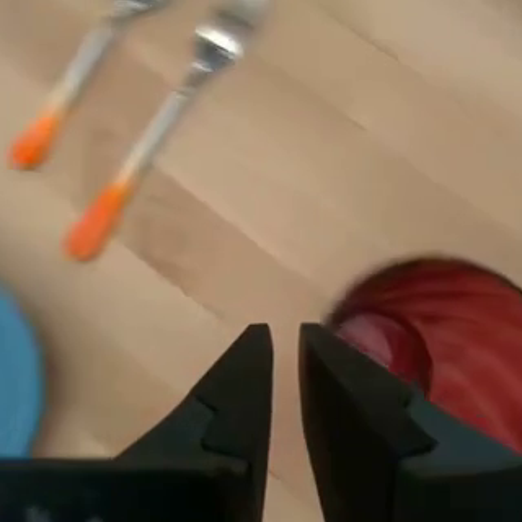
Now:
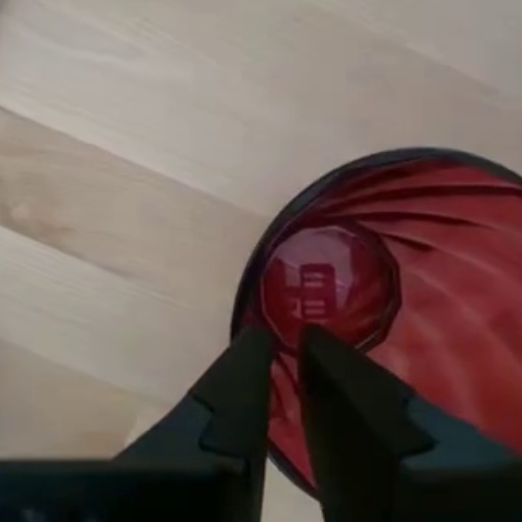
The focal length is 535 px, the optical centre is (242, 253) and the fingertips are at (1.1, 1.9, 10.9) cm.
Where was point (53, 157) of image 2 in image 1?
[191, 218]
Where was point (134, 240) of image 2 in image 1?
[232, 290]
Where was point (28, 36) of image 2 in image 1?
[201, 134]
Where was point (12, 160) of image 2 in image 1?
[163, 213]
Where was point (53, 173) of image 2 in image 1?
[188, 229]
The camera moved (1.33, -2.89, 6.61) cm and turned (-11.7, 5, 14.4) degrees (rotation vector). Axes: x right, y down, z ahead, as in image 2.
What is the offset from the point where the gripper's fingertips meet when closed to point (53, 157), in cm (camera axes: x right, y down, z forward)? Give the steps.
In image 1: (191, 218)
Lens distortion: small
Without the rotation = (191, 218) rotated by (11.7, -5, -14.4) degrees = (120, 126)
Parallax in x = 120 - 53 = 67 px
Pixels from centre = 120 - 242 = -122 px
Depth = (focal length * move right - pixels from centre * move ahead) / parallax = (535 * 1.33 - (-122) * 6.61) / 67 = (711.55 - (-806.42)) / 67 = 1517.97 / 67 = 22.7 cm
Right of the camera = (x - centre x) * depth / focal length = (53 - 242) * 22.7 / 535 = -8.0 cm
Down from the camera = (y - centre y) * depth / focal length = (157 - 253) * 22.7 / 535 = -4.1 cm
Offset = (right, down, depth) - fingertips = (-8.0, -4.1, 22.7) - (1.1, 1.9, 10.9) = (-9.1, -6.0, 11.8) cm
Between the fingers? no
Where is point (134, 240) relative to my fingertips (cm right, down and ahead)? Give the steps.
In image 1: (232, 290)
Lens distortion: small
Without the rotation = (232, 290) rotated by (11.7, -5, -14.4) degrees = (181, 189)
Parallax in y = 189 - 240 = -51 px
Pixels from centre = 189 - 253 = -64 px
Depth = (focal length * move down - pixels from centre * move ahead) / parallax = (535 * (-2.89) - (-64) * 6.61) / (-51) = (-1546.15 - (-423.04)) / (-51) = -1123.11 / (-51) = 22.0 cm
Right of the camera = (x - centre x) * depth / focal length = (134 - 242) * 22.0 / 535 = -4.4 cm
Down from the camera = (y - centre y) * depth / focal length = (240 - 253) * 22.0 / 535 = -0.5 cm
Offset = (right, down, depth) - fingertips = (-4.4, -0.5, 22.0) - (1.1, 1.9, 10.9) = (-5.5, -2.4, 11.1) cm
Between the fingers? no
